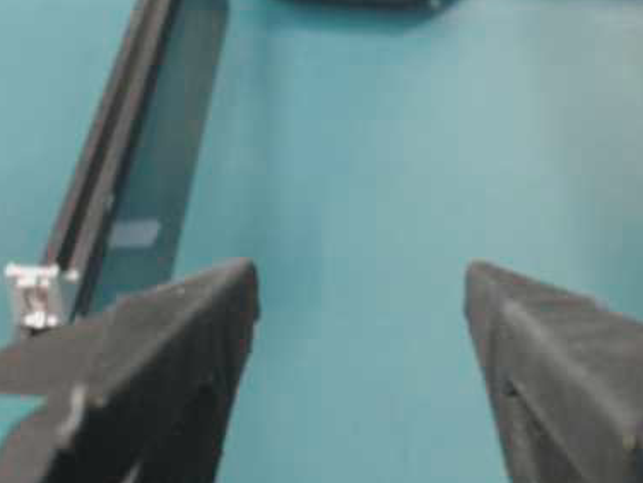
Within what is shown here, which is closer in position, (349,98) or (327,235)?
(327,235)

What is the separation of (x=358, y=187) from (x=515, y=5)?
0.227 metres

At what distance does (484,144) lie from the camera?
0.595 metres

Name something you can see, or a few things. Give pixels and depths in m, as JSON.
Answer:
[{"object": "block", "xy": [36, 292], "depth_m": 0.415}]

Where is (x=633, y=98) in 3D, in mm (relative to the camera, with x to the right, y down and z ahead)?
(181, -83, 639)

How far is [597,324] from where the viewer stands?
0.363 feet

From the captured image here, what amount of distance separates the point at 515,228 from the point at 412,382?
0.119 meters

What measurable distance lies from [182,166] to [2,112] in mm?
105

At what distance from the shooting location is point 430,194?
559mm

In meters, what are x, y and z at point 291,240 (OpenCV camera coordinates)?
(-0.014, 0.000, 0.526)

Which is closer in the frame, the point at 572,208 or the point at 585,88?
the point at 572,208

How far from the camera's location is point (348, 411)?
44.6cm

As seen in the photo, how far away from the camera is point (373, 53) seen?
661 mm

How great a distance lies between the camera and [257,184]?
0.558 meters

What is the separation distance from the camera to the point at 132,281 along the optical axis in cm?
49.9

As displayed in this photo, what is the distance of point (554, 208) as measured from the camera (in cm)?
55.6

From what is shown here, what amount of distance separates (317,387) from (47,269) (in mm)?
119

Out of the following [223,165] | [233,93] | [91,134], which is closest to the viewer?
[91,134]
